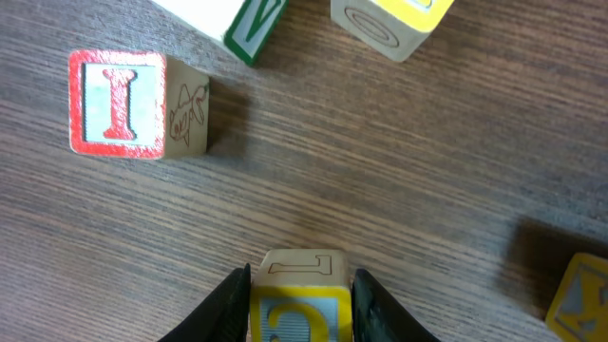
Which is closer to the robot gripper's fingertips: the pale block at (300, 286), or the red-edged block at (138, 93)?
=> pale block
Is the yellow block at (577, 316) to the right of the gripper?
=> yes
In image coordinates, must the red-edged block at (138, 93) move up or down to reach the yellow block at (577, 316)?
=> down
